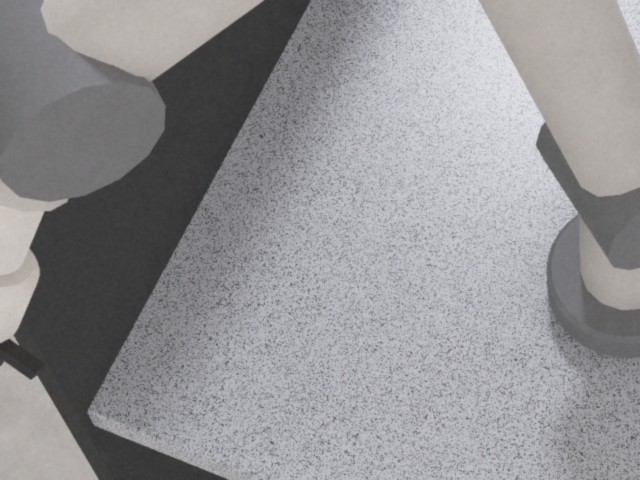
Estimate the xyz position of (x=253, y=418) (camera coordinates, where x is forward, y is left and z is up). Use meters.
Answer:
(1.600, 0.053, -0.142)

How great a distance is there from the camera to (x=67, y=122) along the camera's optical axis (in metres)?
1.08

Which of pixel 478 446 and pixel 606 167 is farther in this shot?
pixel 478 446

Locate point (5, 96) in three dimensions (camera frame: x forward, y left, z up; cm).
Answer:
(107.3, 16.8, 7.7)

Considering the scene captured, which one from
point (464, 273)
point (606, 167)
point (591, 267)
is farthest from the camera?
point (464, 273)

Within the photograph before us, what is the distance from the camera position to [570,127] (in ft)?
4.28

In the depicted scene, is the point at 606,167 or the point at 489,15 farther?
the point at 606,167

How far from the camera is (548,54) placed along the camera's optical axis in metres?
1.20

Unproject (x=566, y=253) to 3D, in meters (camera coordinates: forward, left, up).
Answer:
(1.597, -0.196, -0.011)

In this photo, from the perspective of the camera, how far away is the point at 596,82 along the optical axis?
4.095 ft

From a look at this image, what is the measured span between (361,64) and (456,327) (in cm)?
27.0

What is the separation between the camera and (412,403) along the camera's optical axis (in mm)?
1590

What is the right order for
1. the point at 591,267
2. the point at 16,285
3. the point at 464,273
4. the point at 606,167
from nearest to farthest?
the point at 16,285, the point at 606,167, the point at 591,267, the point at 464,273

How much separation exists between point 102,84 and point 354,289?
1.998 feet

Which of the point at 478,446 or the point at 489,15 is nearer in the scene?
the point at 489,15

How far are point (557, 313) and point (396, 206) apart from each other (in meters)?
0.17

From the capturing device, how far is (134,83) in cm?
107.9

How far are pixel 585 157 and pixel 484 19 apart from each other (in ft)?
1.42

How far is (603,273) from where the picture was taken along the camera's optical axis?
1527mm

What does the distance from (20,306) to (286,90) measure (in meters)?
0.60

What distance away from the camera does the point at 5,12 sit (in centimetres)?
108.9

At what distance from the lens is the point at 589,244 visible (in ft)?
4.95

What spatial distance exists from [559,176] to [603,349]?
190 mm
